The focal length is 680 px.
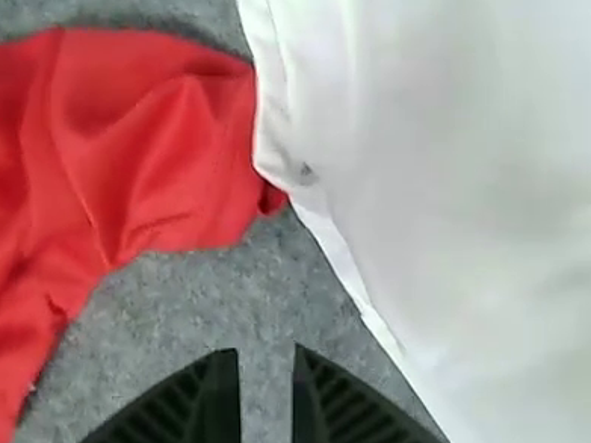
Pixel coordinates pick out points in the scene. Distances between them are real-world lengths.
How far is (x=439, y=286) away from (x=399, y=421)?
112mm

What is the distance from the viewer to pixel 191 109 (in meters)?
0.201

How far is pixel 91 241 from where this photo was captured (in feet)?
0.680

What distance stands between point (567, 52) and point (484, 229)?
0.059 m

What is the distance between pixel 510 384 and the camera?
210 millimetres

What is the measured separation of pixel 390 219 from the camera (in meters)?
0.220

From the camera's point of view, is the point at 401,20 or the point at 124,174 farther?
the point at 401,20

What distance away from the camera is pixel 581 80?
0.212 metres

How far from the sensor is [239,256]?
0.747ft

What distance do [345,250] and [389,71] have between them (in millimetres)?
59

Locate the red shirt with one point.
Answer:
(9,236)

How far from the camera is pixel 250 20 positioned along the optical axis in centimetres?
23.0

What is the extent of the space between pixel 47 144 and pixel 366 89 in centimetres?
10.0

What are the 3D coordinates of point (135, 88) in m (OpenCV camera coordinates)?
(-0.048, -0.040, 0.205)

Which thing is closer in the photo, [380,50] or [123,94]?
[123,94]

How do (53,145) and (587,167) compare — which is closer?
(53,145)

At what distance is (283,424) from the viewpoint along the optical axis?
22.1 centimetres

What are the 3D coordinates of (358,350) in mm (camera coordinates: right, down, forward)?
(20, 41, 219)
